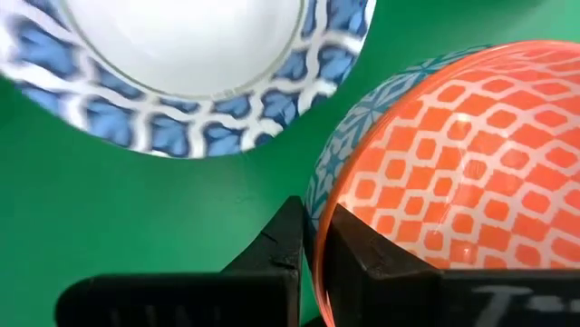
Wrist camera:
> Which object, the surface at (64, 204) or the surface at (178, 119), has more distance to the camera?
surface at (64, 204)
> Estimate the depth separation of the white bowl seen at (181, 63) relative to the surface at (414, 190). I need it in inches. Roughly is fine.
1
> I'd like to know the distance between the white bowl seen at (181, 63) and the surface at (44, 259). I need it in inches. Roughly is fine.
6
